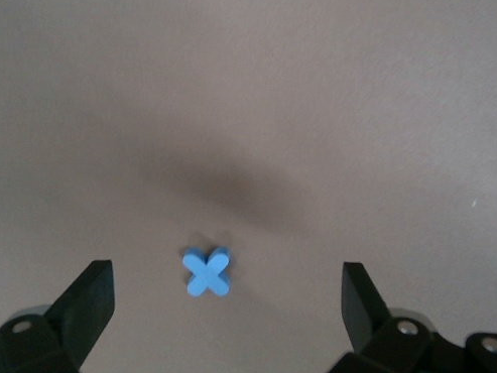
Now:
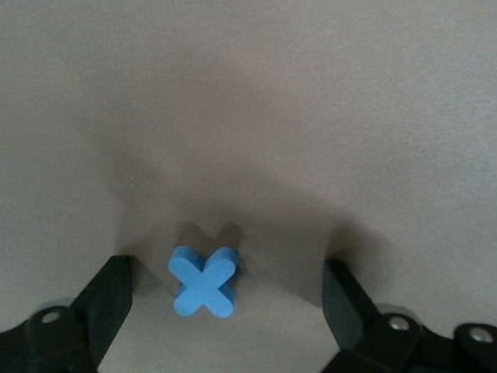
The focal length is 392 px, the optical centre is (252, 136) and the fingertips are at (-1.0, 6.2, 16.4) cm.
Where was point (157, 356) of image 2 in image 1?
[176, 327]
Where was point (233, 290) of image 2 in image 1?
[228, 276]
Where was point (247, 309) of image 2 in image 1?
[240, 289]
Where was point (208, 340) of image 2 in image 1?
[213, 313]
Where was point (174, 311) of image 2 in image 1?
[187, 293]
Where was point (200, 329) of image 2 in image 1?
[206, 305]
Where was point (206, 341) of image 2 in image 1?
[211, 313]
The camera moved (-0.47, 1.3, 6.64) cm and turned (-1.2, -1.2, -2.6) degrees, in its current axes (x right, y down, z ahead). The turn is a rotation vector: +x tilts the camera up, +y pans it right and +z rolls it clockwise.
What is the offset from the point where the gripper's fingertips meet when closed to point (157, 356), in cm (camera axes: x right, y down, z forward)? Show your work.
Same point in image 1: (176, 327)
Lens distortion: small
With the camera's turn undone = (176, 327) rotated by (1.2, 1.2, 2.6) degrees = (177, 313)
Disparity in y = 313 - 356 = -43 px
Pixels from centre = 313 - 136 = 177 px
Depth = (focal length * move down - pixels from centre * move ahead) / disparity = (392 * 1.3 - 177 * 6.64) / (-43) = (509.6 - 1175.28) / (-43) = -665.68 / (-43) = 15.5 cm
Right of the camera = (x - centre x) * depth / focal length = (157 - 252) * 15.5 / 392 = -3.8 cm
Down from the camera = (y - centre y) * depth / focal length = (356 - 136) * 15.5 / 392 = 8.7 cm
From the fingertips = (right, down, depth) - fingertips = (-3.8, 8.7, 15.5) - (-1.0, 6.2, 16.4) = (-2.8, 2.5, -0.9) cm
Between the fingers? no
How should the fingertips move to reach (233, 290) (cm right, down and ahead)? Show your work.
Same point in image 1: (228, 276)
Lens distortion: small
With the camera's turn undone = (228, 276) rotated by (1.2, 1.2, 2.6) degrees = (230, 266)
Disparity in y = 266 - 290 = -24 px
Pixels from centre = 266 - 136 = 130 px
Depth = (focal length * move down - pixels from centre * move ahead) / disparity = (392 * 1.3 - 130 * 6.64) / (-24) = (509.6 - 863.2) / (-24) = -353.6 / (-24) = 14.7 cm
Right of the camera = (x - centre x) * depth / focal length = (233 - 252) * 14.7 / 392 = -0.7 cm
Down from the camera = (y - centre y) * depth / focal length = (290 - 136) * 14.7 / 392 = 5.8 cm
From the fingertips = (right, down, depth) - fingertips = (-0.7, 5.8, 14.7) - (-1.0, 6.2, 16.4) = (0.3, -0.4, -1.7) cm
Between the fingers? yes
